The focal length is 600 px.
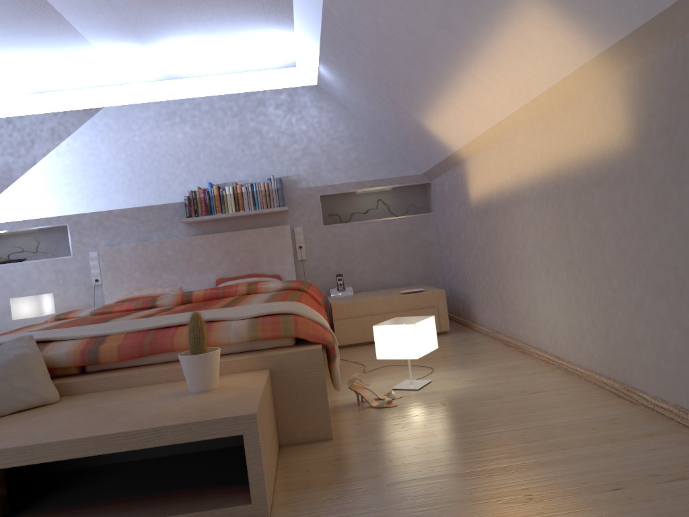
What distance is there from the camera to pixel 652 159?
202cm

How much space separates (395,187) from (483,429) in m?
3.61

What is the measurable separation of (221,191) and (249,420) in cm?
367

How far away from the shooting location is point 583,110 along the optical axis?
2452mm

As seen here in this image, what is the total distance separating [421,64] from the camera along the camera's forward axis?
3.34m

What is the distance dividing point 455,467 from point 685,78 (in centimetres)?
139

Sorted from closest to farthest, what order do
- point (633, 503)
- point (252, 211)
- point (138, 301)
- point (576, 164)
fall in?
point (633, 503)
point (576, 164)
point (138, 301)
point (252, 211)

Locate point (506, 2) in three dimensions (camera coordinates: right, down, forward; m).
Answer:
(0.62, -0.98, 2.27)

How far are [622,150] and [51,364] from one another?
231cm

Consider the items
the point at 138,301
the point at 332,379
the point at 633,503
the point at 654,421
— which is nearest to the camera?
the point at 633,503

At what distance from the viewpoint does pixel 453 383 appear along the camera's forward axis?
116 inches

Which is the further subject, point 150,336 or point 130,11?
point 130,11

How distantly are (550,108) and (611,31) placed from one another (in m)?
0.74

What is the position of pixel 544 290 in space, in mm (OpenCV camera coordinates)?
(1037, 166, 3100)

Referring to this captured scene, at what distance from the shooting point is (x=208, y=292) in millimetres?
4167

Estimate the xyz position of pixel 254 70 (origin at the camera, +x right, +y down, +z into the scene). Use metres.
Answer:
(-0.79, -1.65, 5.25)

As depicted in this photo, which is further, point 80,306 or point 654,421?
point 80,306

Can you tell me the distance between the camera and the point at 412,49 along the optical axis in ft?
10.7

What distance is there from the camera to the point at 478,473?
1.81m

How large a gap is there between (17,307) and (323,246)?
2.50 m

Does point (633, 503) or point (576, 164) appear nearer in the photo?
point (633, 503)

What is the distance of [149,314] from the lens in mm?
3451

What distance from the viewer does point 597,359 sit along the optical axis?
102 inches
